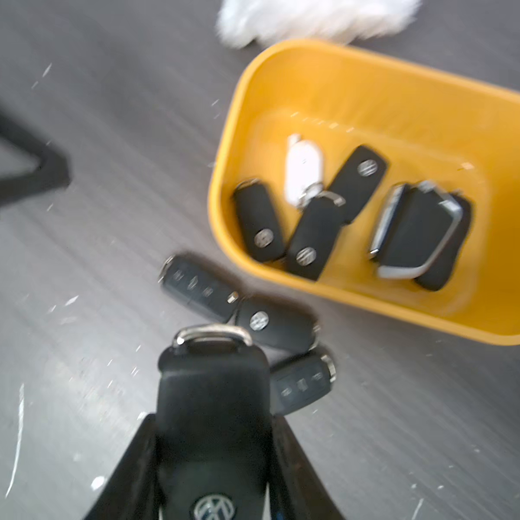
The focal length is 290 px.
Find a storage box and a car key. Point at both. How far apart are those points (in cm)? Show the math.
Storage box: pixel (404, 96), depth ~ 22.1 cm
Car key: pixel (211, 405), depth ~ 7.7 cm
Difference in the image plane ~ 20.7 cm
Depth difference = 22.1 - 7.7 = 14.4 cm
Distance = sqrt(difference in the image plane**2 + depth difference**2) = sqrt(20.7**2 + 14.4**2) = 25.2 cm
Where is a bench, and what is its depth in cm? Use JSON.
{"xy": [0, 361], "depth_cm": 24.8}
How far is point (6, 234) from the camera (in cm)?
26.2
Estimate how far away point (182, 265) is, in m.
0.238
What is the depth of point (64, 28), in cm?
28.7
